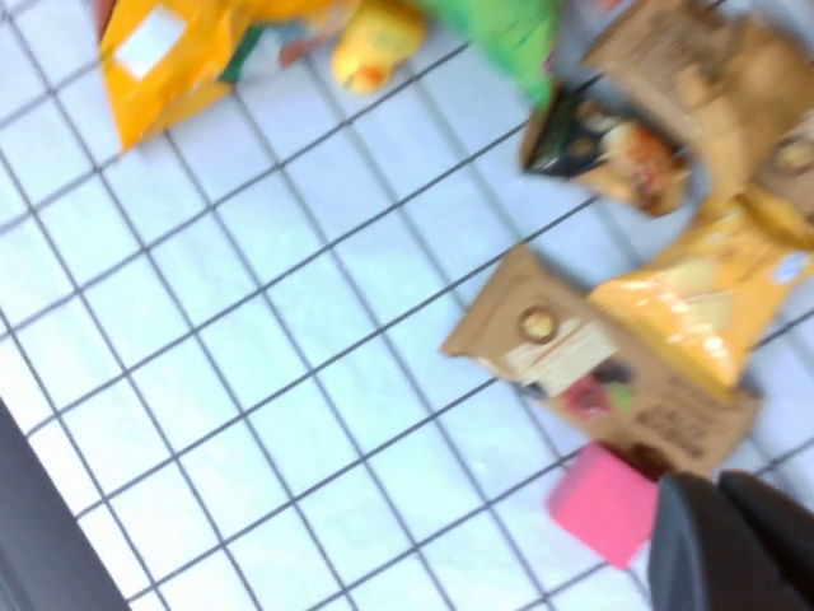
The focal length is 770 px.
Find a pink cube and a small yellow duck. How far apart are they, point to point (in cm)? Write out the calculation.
Pink cube: pixel (603, 502), depth ~ 32.8 cm
Small yellow duck: pixel (383, 35), depth ~ 34.9 cm
Difference across the image ~ 22.6 cm
Depth difference = 34.9 - 32.8 = 2.1 cm
Total distance = sqrt(difference across the image**2 + depth difference**2) = sqrt(22.6**2 + 2.1**2) = 22.7 cm
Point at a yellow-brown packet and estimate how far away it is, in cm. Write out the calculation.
Position in the image: (702, 304)
Edge pixels: (655, 349), (756, 217)
Apparent span = sqrt((756 - 655)**2 + (349 - 217)**2) = 166 px
Actual span ~ 7.2 cm
Distance from the camera = focal length * actual span / apparent span = 770 * 7.2 / 166 = 33.4 cm
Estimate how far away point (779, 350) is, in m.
0.359
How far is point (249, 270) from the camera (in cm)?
38.2
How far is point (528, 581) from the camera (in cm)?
36.5
